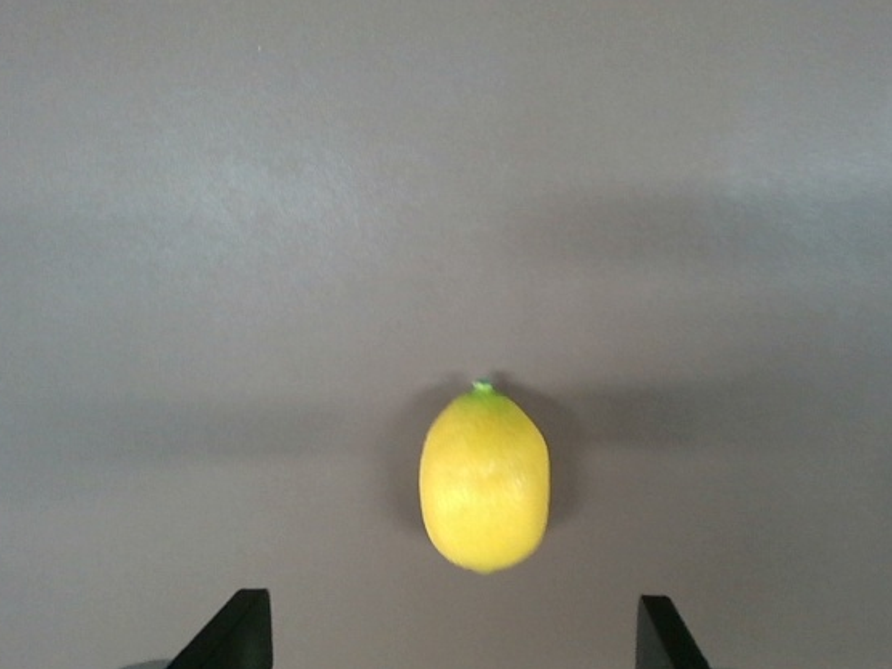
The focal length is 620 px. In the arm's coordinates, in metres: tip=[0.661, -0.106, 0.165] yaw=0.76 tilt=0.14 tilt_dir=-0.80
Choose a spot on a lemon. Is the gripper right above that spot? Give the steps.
Lemon: pixel (485, 482)
Where the gripper would land: (470, 472)
Error right in the picture ≈ 0.007 m
Error up in the picture ≈ -0.004 m
Picture right, in the arm's axes = (cos(yaw), sin(yaw)) = (cos(0.76), sin(0.76)) = (0.725, 0.689)
Picture up, in the arm's axes = (-sin(yaw), cos(yaw)) = (-0.689, 0.725)
Move = error right · picture right + error up · picture up = 0.007 · (0.725, 0.689) + (-0.004) · (-0.689, 0.725) = (0.008, 0.002) m
New position = tip + move = (0.661, -0.106) + (0.008, 0.002) = (0.669, -0.104) m
Distance to move = √(0.008² + 0.002²) = 0.008 m
Lined up (within 0.02 m)? 0.008 < 0.02, so yes
